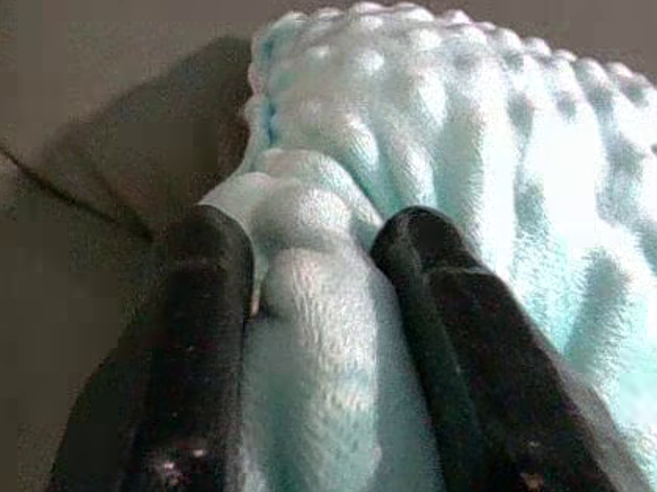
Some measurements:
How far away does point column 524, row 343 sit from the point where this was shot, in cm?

7.0 centimetres

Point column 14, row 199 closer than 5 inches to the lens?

no

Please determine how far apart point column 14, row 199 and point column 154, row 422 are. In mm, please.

196 millimetres

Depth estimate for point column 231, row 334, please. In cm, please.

6.9 centimetres

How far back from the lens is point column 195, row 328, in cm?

6.7 centimetres

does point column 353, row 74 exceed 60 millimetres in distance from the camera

yes

